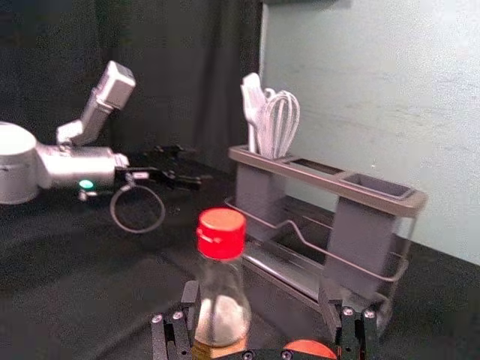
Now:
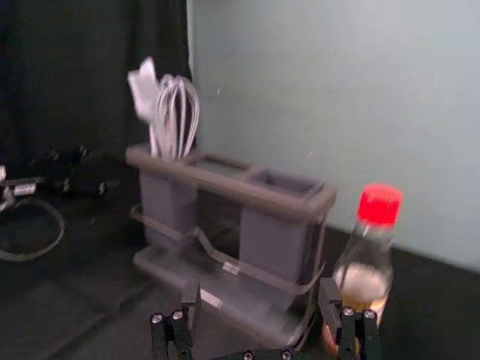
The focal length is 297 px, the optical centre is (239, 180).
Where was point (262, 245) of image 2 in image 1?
[353, 236]
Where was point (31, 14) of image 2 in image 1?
[134, 31]
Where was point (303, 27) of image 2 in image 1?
[376, 45]
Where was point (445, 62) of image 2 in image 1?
out of view
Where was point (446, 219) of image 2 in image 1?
out of view
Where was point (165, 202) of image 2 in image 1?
[261, 194]
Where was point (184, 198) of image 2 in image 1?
[277, 192]
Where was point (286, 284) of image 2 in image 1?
[373, 273]
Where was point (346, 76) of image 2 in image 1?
[418, 94]
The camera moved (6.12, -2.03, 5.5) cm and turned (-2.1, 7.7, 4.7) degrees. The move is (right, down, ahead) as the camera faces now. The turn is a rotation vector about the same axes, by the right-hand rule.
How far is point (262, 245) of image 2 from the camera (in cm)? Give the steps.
Same point in image 1: (353, 236)
Lens distortion: small
With the camera's turn undone = (353, 236) rotated by (2.1, -7.7, -4.7) degrees = (312, 215)
Parallax in x = 312 - 262 = 50 px
Pixels from centre = 312 - 239 = 73 px
Depth = (focal length * move right - pixels from centre * move ahead) / parallax = (297 * 6.12 - 73 * 5.5) / 50 = (1817.64 - 401.5) / 50 = 1416.14 / 50 = 28.3 cm
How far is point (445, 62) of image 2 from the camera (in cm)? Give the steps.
Same point in image 1: out of view, so can't triangulate
Depth by eye ≈ 59.0 cm
